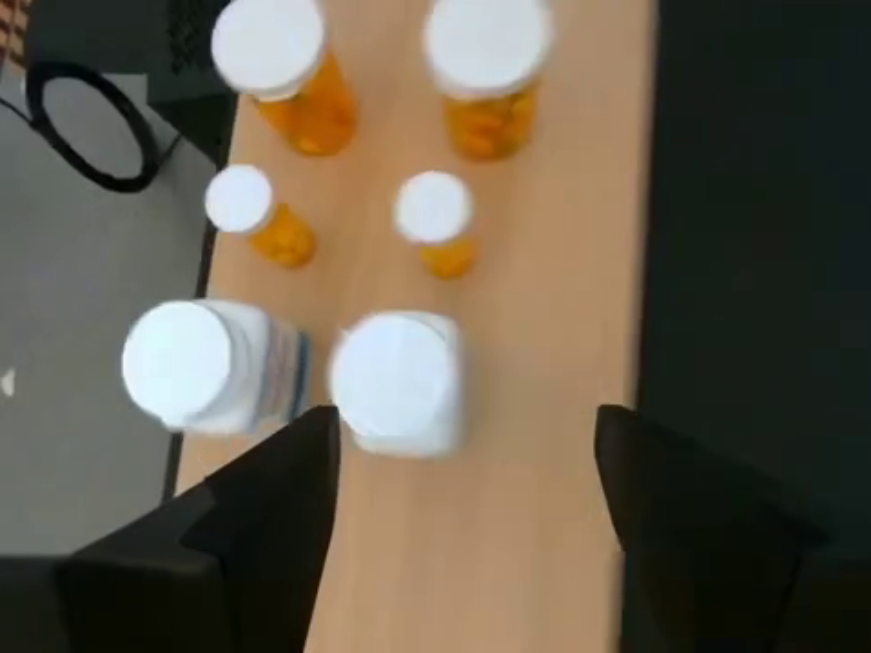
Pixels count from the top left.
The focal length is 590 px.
[request] If a tool sweeps the white cap at column 487, row 35 rightward in the camera image, does the white cap at column 487, row 35 get closer to the white bottle at column 213, row 360?
[reply] no
[request] Measured horizontally, which is nearer the left border of the photo: the white bottle at column 213, row 360 or the white cap at column 487, row 35?
[reply] the white bottle
